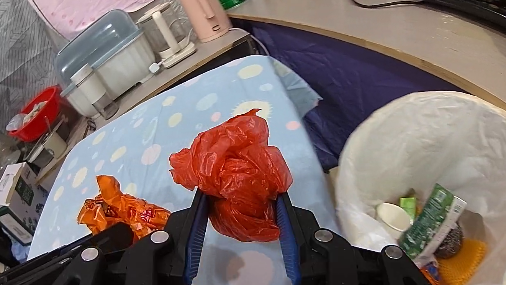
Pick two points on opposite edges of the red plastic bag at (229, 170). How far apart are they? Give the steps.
Physical size ≈ 6.2 cm
Edges: (209, 129), (263, 241)
Size in the image = √((263 − 209)² + (241 − 129)²) = 124 px
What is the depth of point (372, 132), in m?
0.232
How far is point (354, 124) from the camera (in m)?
0.675
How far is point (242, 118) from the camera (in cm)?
12.5
